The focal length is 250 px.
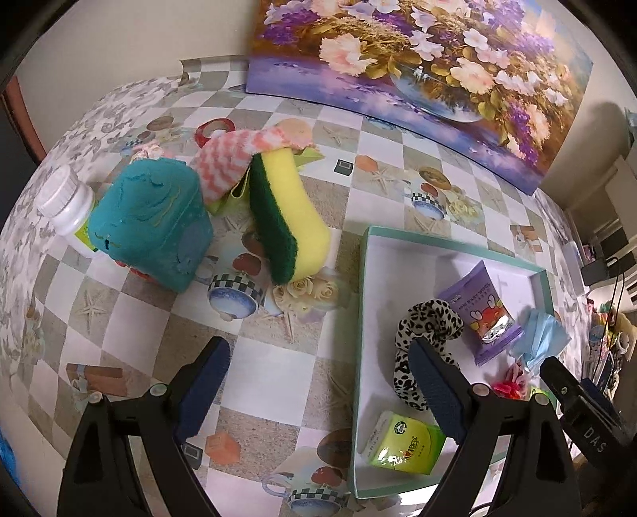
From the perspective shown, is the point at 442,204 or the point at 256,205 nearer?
the point at 256,205

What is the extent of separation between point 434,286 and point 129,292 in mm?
303

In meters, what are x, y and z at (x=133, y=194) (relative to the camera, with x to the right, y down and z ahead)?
(-0.127, -0.054, 0.127)

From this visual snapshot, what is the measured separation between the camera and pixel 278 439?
0.161 metres

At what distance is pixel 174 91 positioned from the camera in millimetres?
321

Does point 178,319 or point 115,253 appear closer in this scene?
point 115,253

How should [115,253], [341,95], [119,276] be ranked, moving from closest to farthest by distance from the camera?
[115,253], [119,276], [341,95]

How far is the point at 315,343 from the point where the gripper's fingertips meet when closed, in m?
0.070

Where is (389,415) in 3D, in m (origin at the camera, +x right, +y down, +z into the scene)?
(0.056, 0.111, 0.161)

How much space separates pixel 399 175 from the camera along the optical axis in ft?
0.935

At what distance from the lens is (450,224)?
268mm

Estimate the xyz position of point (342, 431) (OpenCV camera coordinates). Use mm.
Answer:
(21, 130, 170)

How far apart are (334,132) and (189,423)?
13.85 inches

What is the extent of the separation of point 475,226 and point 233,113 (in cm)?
38.6

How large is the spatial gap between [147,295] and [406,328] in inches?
9.02

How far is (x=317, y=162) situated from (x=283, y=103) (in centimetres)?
15.5

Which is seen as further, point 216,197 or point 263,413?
point 216,197

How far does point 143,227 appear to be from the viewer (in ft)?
0.400

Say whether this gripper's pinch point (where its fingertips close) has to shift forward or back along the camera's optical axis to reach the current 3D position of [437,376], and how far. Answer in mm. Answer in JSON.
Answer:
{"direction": "back", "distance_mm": 50}

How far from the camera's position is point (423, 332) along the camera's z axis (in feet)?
0.586

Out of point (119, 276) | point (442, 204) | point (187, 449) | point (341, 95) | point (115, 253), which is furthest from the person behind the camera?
point (341, 95)

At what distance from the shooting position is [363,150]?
294 mm

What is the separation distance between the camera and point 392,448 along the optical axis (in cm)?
14.6

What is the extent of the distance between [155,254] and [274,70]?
1.166 ft

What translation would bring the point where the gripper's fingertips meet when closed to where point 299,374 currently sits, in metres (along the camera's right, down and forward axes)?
(-0.014, 0.047, 0.054)

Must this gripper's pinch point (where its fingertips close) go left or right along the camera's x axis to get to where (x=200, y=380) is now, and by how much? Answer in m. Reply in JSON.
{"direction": "left", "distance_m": 0.044}

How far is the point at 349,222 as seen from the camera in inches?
9.68
